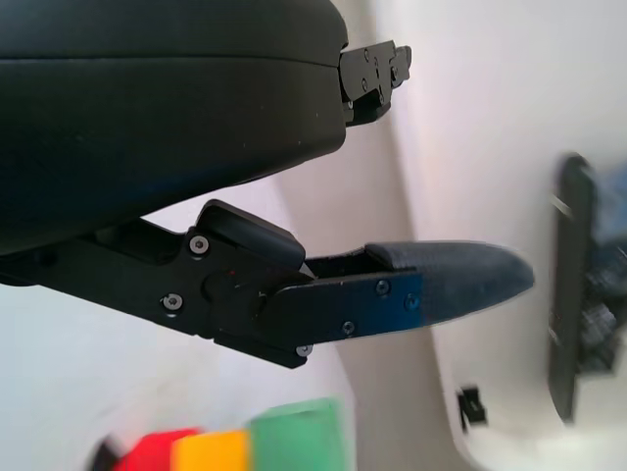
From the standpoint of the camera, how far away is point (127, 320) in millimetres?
266

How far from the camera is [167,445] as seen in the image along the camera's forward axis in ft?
0.807
